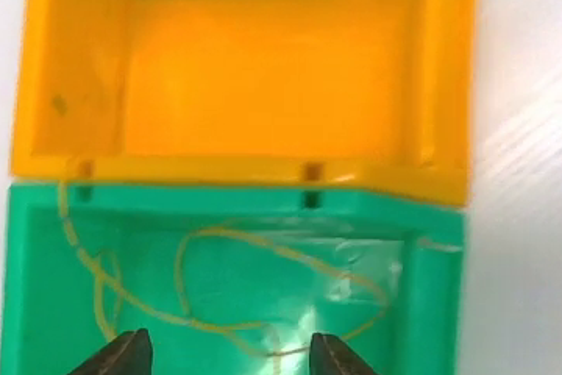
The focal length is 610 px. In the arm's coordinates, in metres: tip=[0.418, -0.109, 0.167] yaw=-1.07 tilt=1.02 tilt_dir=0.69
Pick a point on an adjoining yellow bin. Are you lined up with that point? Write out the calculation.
Adjoining yellow bin: at (245, 39)
Where the gripper would land if lowered vertically: (327, 339)
Error right in the picture: about -0.035 m
Error up in the picture: about 0.146 m
Picture right, in the arm's axes = (cos(yaw), sin(yaw)) = (cos(-1.07), sin(-1.07)) = (0.480, -0.877)
Picture up, in the arm's axes = (-sin(yaw), cos(yaw)) = (0.877, 0.480)
Move = error right * picture right + error up * picture up = -0.035 * (0.480, -0.877) + 0.146 * (0.877, 0.480) = (0.111, 0.101) m
Goal = tip + move = (0.418, -0.109) + (0.111, 0.101) = (0.529, -0.008) m
Distance to move = sqrt(0.111^2 + 0.101^2) = 0.150 m
Lined up (within 0.02 m)? 0.150 >= 0.02, so no
